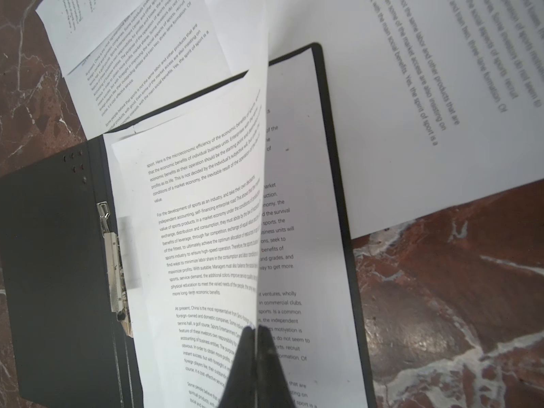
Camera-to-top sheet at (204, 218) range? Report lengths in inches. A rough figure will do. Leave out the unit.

8

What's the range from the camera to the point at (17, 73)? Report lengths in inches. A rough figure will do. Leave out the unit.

11

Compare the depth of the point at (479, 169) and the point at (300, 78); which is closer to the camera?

point at (479, 169)

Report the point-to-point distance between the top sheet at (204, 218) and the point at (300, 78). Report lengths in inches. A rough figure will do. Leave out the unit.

5

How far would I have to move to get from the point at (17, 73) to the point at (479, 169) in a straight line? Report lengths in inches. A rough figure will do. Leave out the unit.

20

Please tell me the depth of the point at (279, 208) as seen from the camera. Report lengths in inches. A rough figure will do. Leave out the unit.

7

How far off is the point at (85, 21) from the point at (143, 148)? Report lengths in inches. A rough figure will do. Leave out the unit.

6

